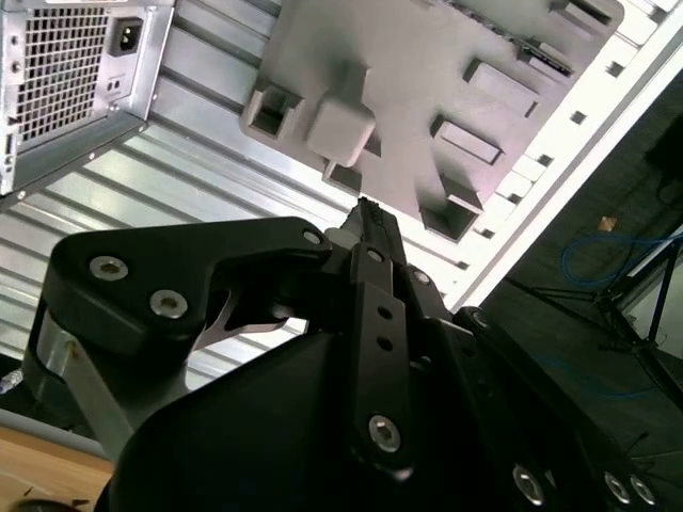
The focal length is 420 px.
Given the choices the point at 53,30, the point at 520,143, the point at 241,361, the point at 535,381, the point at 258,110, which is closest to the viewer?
the point at 535,381

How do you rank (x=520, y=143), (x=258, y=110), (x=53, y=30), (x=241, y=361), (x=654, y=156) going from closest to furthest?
(x=53, y=30) → (x=258, y=110) → (x=520, y=143) → (x=241, y=361) → (x=654, y=156)

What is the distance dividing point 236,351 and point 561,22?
43.7 centimetres

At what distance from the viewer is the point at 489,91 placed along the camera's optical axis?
1.023 feet

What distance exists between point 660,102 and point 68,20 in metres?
1.307

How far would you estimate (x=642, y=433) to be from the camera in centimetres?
175.4

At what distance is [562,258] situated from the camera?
52.25 inches

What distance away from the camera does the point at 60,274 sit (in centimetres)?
7.0

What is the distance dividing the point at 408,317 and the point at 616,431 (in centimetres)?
213.0

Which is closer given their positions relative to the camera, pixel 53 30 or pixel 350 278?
pixel 350 278

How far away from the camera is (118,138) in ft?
1.022

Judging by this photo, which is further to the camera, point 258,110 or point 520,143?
point 520,143

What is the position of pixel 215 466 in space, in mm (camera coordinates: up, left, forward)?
(-28, 17, 55)

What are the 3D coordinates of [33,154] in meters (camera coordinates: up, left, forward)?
(0.057, 0.178, 0.243)

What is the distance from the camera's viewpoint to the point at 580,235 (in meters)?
1.282

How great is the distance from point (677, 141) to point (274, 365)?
1.414m

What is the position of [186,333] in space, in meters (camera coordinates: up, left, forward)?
(-0.014, 0.026, 0.072)

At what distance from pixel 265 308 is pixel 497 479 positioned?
67 mm

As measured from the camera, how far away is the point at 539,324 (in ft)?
4.779

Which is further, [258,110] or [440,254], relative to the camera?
[440,254]

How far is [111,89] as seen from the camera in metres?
0.303

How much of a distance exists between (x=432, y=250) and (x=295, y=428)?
35.3 centimetres

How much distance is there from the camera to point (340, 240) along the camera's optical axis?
0.133 m
